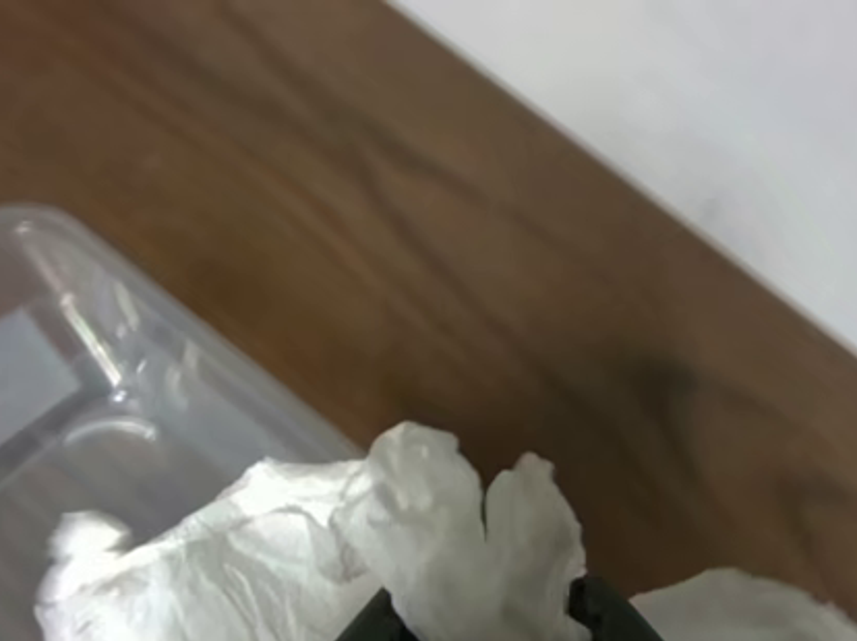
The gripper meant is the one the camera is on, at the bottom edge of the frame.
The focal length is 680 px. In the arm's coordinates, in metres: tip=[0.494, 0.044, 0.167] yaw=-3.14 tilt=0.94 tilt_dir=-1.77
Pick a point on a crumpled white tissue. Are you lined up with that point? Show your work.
Crumpled white tissue: pixel (444, 559)
Where the gripper would land if lowered straight down: (484, 611)
Offset right in the picture ~ -0.009 m
Offset up in the picture ~ 0.004 m
Picture right, in the arm's axes = (cos(yaw), sin(yaw)) = (cos(-3.14), sin(-3.14)) = (-1.000, -0.002)
Picture up, in the arm's axes = (-sin(yaw), cos(yaw)) = (0.002, -1.000)
Move = offset right * picture right + offset up * picture up = -0.009 * (-1.000, -0.002) + 0.004 * (0.002, -1.000) = (0.009, -0.004) m
New position = tip + move = (0.494, 0.044) + (0.009, -0.004) = (0.503, 0.040) m
Distance to move = sqrt(0.009**2 + (-0.004)**2) = 0.010 m
Lined up (within 0.02 m)? 0.010 < 0.02, so yes
